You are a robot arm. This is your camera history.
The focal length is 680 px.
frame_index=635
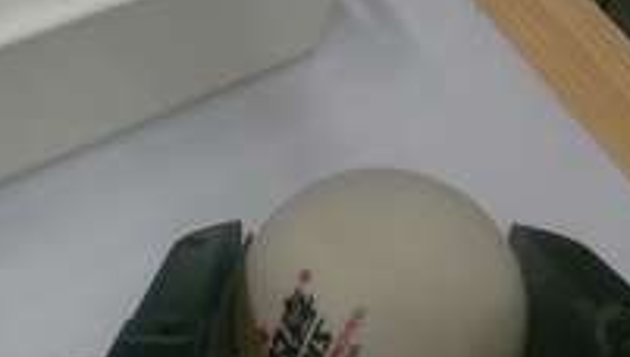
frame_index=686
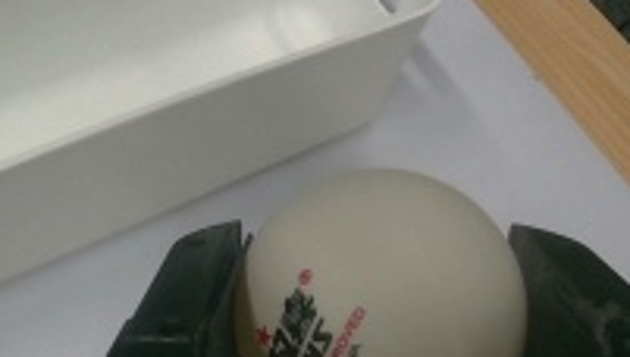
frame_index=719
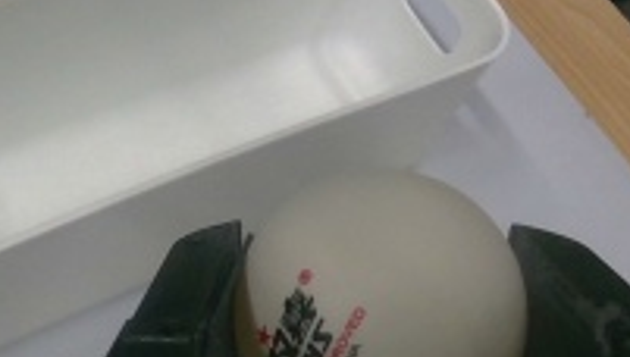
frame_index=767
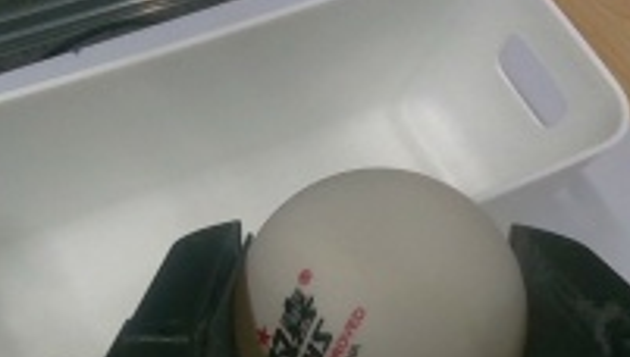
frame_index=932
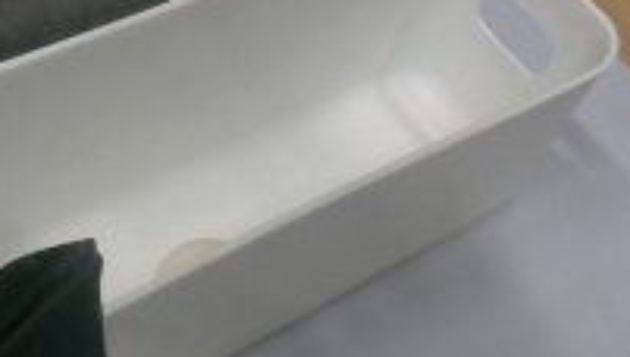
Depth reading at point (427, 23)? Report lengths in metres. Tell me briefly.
Its depth is about 0.317 m.
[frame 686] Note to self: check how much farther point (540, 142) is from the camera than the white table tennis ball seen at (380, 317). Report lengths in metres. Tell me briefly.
0.306 m more distance.
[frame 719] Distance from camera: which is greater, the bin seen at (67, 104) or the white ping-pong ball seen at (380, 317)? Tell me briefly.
The bin.
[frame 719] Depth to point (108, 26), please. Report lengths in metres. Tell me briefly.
0.284 m from the camera.
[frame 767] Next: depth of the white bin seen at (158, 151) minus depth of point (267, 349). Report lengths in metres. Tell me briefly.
It's 0.197 m deeper.
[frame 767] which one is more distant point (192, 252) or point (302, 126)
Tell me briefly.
Point (302, 126) is further away.
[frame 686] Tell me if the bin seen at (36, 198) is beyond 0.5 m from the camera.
nope
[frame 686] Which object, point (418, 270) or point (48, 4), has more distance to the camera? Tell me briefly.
The farther one is point (48, 4).
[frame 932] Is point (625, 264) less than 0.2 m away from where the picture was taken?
nope
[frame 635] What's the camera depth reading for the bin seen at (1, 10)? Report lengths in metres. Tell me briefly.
Roughly 0.347 m from the viewpoint.
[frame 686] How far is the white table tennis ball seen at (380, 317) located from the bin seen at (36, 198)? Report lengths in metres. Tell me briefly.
About 0.196 m apart.
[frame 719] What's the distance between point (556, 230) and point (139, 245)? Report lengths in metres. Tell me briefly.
~0.213 m
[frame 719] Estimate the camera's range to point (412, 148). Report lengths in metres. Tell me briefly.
Maybe 0.318 m.
